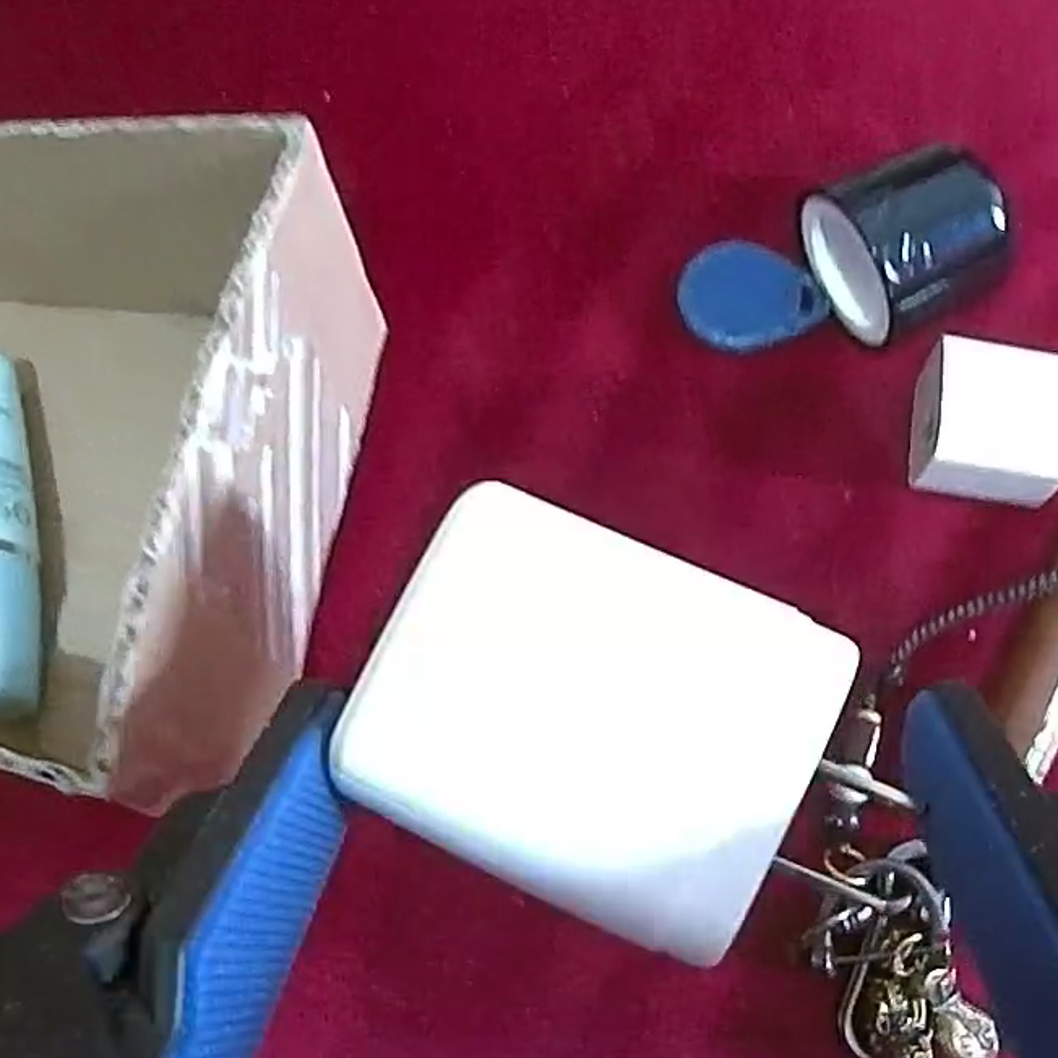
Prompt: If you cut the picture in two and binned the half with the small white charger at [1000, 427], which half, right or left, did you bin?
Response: right

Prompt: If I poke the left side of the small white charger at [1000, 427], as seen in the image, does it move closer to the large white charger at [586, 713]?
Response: no

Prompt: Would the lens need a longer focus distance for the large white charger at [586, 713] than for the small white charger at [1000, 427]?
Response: no

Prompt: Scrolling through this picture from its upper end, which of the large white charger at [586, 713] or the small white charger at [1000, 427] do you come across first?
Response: the small white charger

